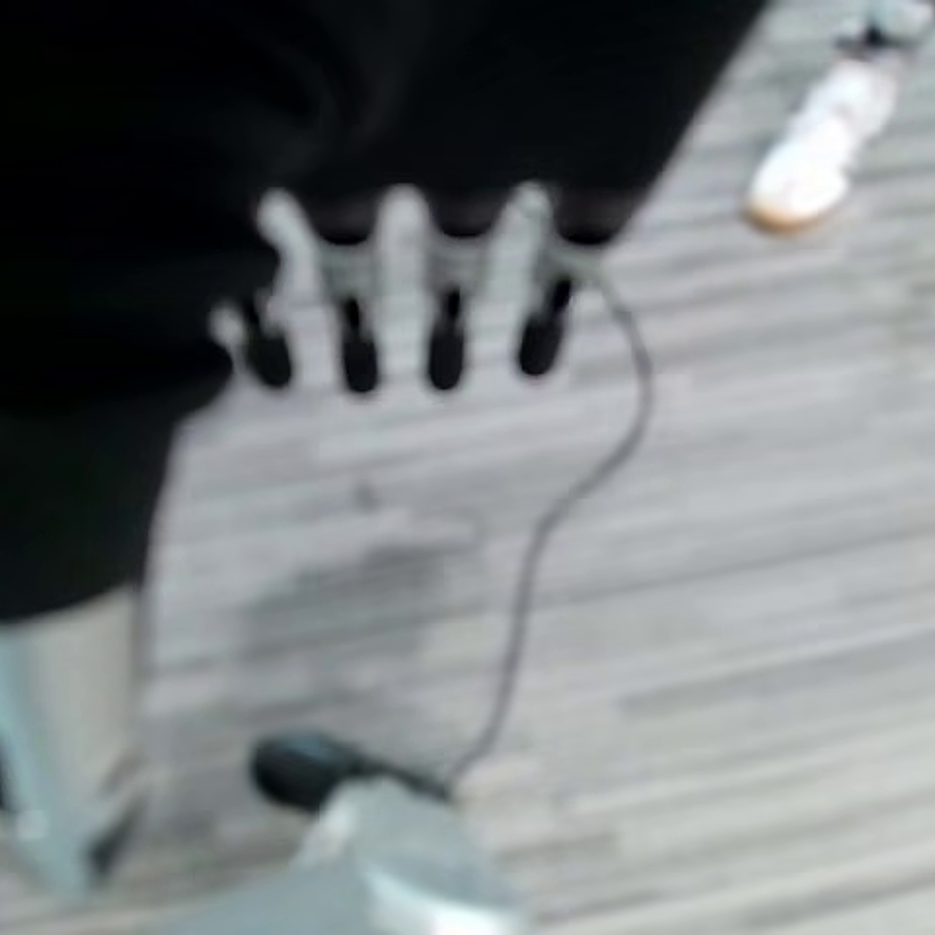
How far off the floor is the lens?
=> It's 0.655 metres up.
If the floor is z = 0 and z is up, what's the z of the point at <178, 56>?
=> Its height is 0.613 metres.
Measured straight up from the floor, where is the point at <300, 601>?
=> It's 0.000 metres up.
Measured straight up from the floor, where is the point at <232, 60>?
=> It's 0.611 metres up.
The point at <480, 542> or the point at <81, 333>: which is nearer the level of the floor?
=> The point at <480, 542> is lower.
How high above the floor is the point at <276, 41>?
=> Its height is 0.611 metres.
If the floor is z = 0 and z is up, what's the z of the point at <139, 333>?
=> Its height is 0.593 metres.
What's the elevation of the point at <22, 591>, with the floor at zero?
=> Its height is 0.568 metres.
